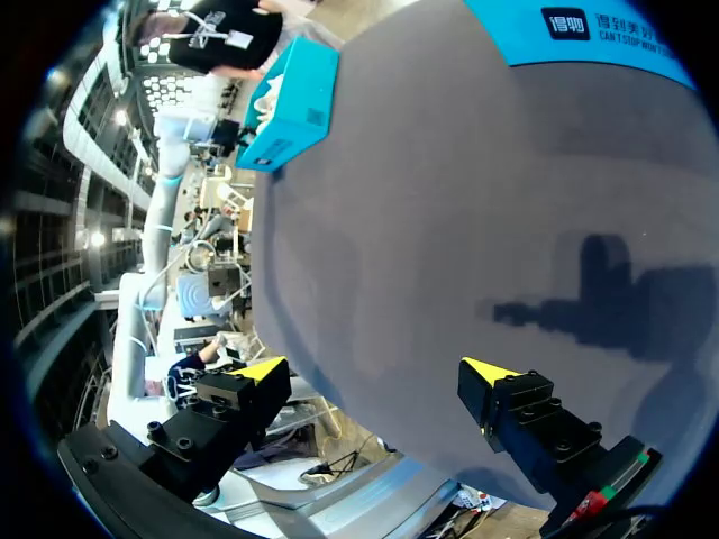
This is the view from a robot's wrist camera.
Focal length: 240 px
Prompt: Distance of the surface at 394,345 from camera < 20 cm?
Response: no

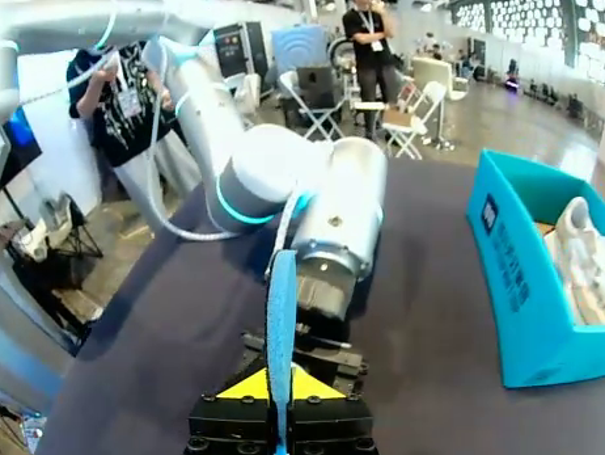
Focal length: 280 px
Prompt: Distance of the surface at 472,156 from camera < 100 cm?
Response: no

